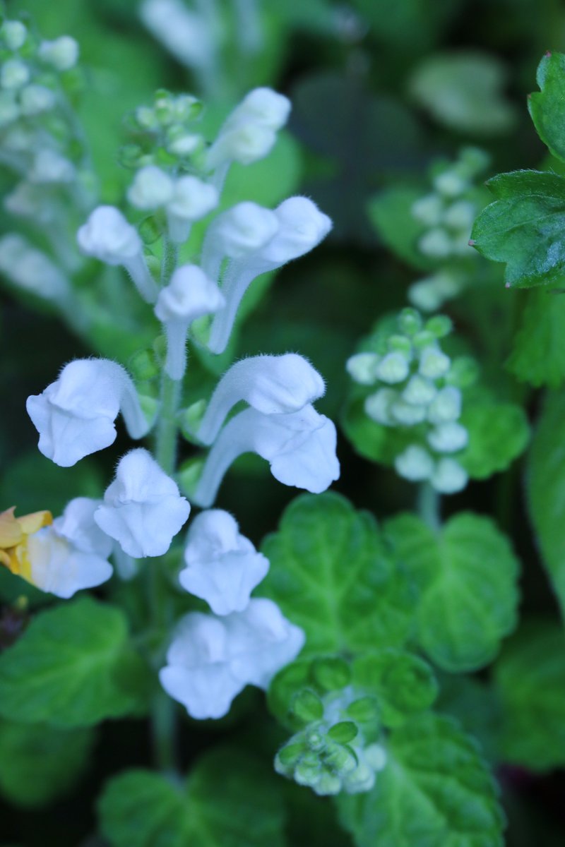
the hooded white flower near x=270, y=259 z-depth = 19.1cm
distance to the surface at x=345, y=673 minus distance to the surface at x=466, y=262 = -4.7cm
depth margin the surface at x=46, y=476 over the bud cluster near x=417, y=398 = 5.5cm
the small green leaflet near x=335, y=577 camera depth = 22.9cm
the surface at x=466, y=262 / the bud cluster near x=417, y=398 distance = 5.2cm
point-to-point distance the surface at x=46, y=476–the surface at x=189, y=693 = 7.7cm
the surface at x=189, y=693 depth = 21.0cm
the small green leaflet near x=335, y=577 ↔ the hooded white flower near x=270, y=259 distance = 6.0cm
